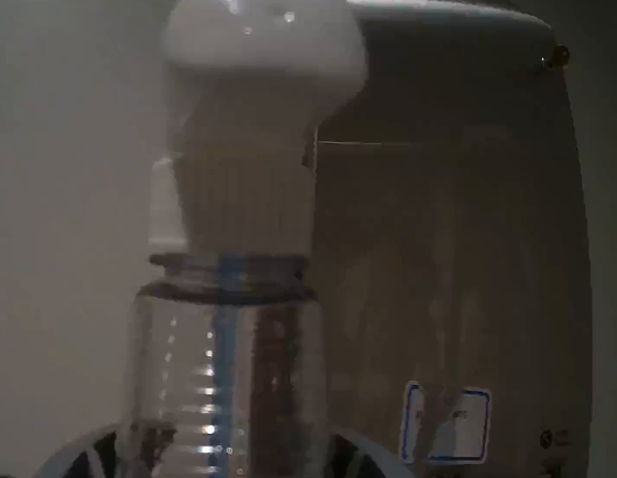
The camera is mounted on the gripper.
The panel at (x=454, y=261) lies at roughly 14in from the camera.
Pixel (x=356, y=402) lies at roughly 11in from the camera.
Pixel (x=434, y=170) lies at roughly 14in from the camera.
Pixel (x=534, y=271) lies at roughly 15in from the camera.
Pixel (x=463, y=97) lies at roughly 15in from the camera.
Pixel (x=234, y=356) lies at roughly 3in from the camera.
